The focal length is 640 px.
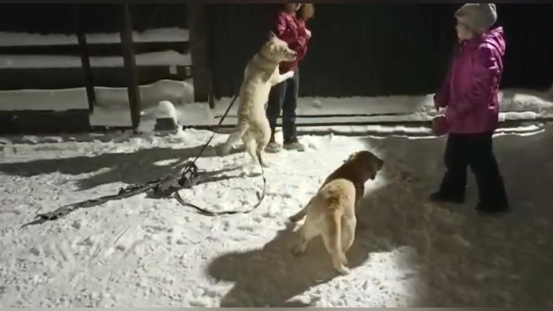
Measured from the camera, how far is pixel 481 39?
1740 mm

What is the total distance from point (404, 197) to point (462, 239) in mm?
295

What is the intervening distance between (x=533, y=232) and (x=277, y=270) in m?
0.76

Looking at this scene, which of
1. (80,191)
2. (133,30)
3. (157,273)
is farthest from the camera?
(133,30)

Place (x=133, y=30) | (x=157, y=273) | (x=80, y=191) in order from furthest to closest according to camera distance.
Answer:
1. (x=133, y=30)
2. (x=80, y=191)
3. (x=157, y=273)

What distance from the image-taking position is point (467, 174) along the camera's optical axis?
2.20 m

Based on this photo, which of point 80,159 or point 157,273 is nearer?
point 157,273

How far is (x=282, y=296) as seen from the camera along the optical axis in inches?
61.6

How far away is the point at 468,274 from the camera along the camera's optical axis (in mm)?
1641

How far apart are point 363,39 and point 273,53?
86cm

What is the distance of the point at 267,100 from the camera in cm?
220

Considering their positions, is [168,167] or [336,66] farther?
[336,66]

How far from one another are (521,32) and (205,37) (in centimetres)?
141

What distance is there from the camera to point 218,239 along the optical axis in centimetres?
182

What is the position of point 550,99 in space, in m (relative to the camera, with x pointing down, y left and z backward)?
(-0.25, -1.22, -2.86)

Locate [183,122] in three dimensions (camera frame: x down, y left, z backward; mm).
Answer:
(-141, 394, -2701)

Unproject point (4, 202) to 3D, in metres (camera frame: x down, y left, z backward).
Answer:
(0.15, 0.88, -2.08)

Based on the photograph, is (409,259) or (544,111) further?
(544,111)

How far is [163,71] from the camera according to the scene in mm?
2762

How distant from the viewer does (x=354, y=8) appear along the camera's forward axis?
9.04 ft

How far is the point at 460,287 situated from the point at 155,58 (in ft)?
5.54

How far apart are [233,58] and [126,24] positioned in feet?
1.67

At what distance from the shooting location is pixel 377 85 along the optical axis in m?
2.92
